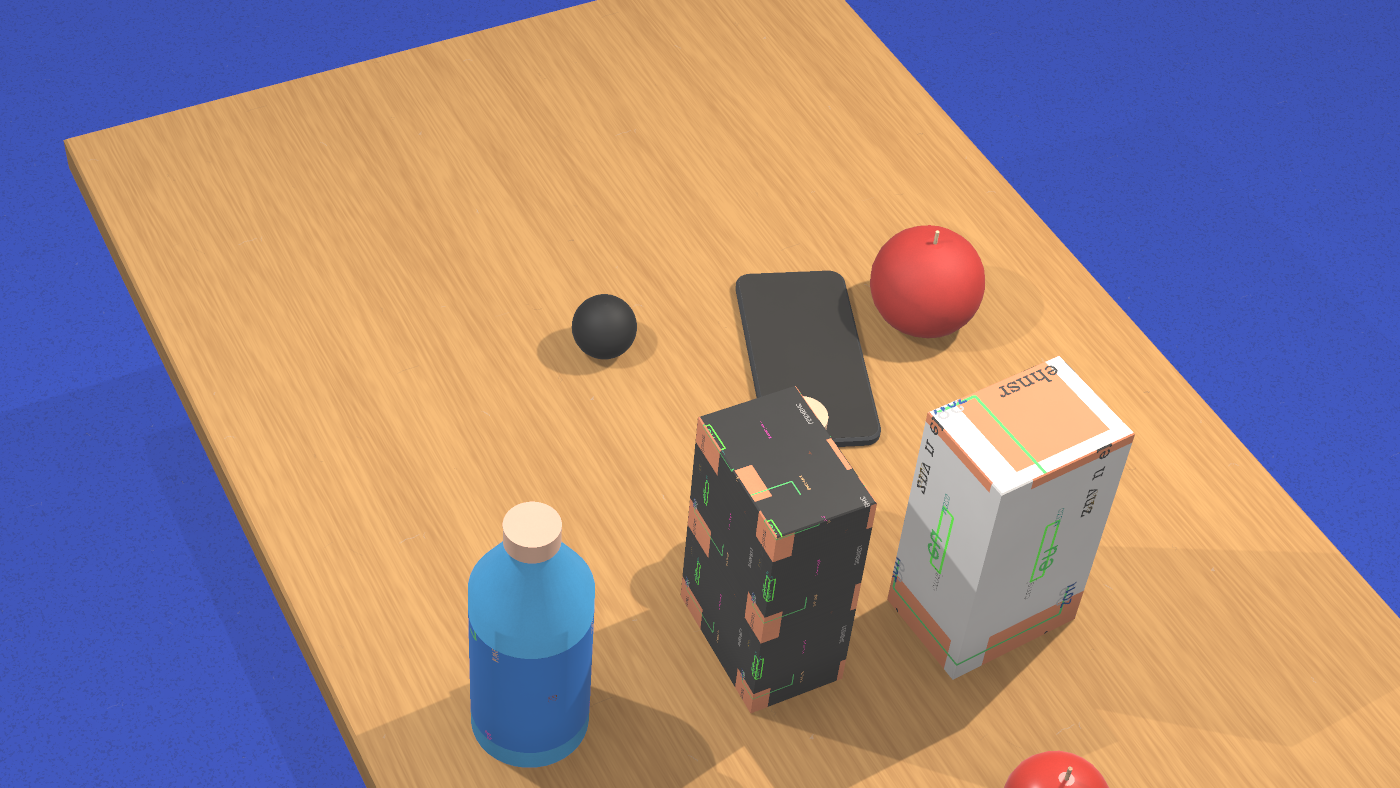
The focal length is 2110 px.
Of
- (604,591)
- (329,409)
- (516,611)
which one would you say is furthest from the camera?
(329,409)

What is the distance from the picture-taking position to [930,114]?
1.585 meters

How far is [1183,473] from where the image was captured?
135.5 cm

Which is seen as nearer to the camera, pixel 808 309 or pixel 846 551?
pixel 846 551

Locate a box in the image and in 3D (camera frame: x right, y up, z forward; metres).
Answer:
(774, 546), at (0.039, -0.079, 1.096)

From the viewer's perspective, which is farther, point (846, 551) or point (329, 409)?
point (329, 409)

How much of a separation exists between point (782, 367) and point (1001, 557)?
0.274m

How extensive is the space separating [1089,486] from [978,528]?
0.069 metres

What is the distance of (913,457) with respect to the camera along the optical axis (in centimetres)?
134.9

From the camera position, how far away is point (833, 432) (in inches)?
53.09

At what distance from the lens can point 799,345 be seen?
4.591 ft

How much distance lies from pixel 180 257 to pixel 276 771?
0.923 m

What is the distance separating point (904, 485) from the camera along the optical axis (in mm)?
1333

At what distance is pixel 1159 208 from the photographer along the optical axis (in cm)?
290.6

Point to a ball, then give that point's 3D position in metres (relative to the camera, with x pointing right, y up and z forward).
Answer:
(604,326), at (-0.062, 0.044, 1.359)

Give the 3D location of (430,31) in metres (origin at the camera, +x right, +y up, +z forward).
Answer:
(-0.392, 0.527, 3.064)

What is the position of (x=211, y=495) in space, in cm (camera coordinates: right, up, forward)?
(-56.8, -11.8, 245.2)

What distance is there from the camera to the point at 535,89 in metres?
1.574

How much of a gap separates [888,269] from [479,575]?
41.3 cm
